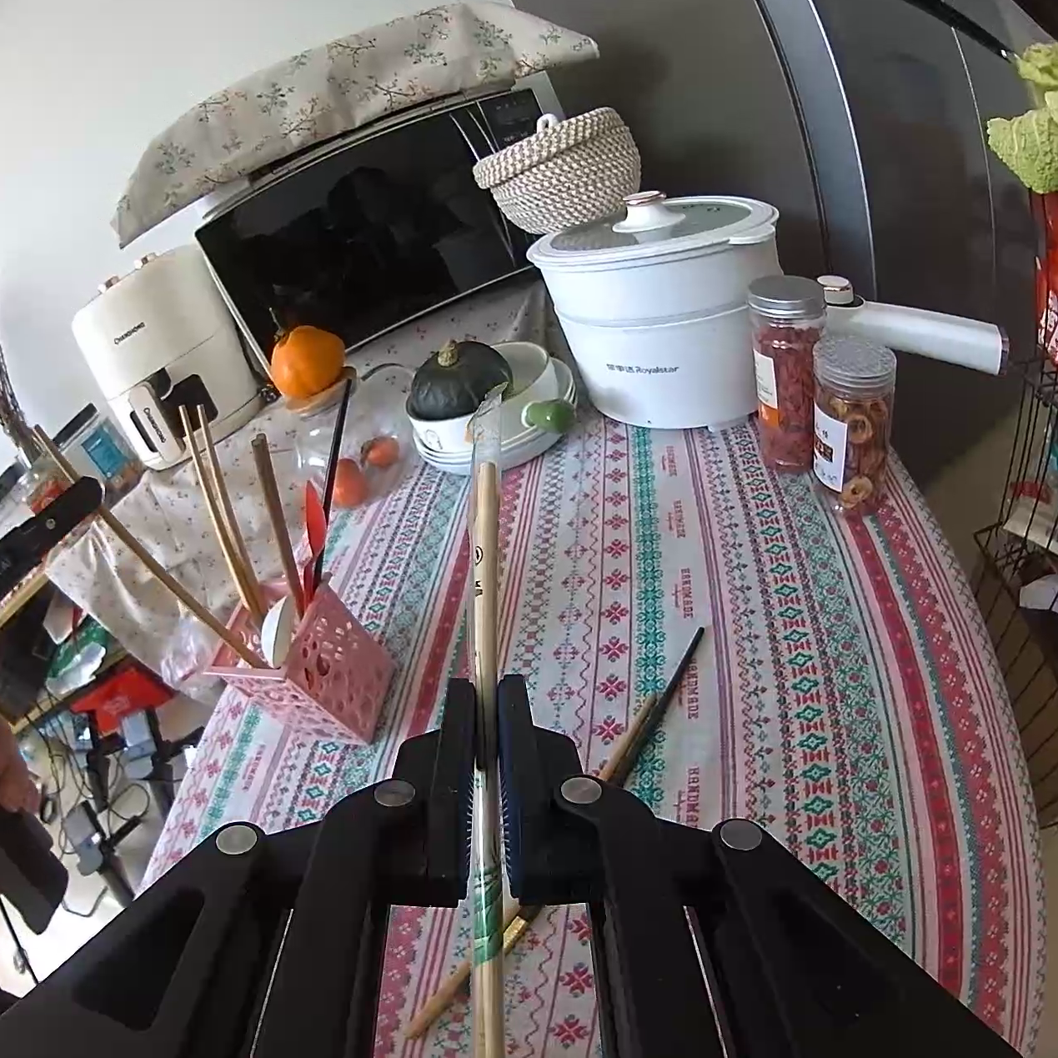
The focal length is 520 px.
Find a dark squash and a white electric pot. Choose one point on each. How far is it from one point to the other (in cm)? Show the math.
Dark squash: pixel (459, 374), depth ≈ 44.7 cm
White electric pot: pixel (649, 284), depth ≈ 32.7 cm
Gap across the image ≈ 14.9 cm
Depth gap = 44.7 − 32.7 = 12.0 cm
Total distance = √(gap across the image² + depth gap²) = √(14.9² + 12.0²) = 19.1 cm
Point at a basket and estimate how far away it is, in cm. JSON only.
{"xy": [575, 171], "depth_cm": 36.5}
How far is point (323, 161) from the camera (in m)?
0.431
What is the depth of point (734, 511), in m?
0.351
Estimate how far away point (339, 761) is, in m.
0.326
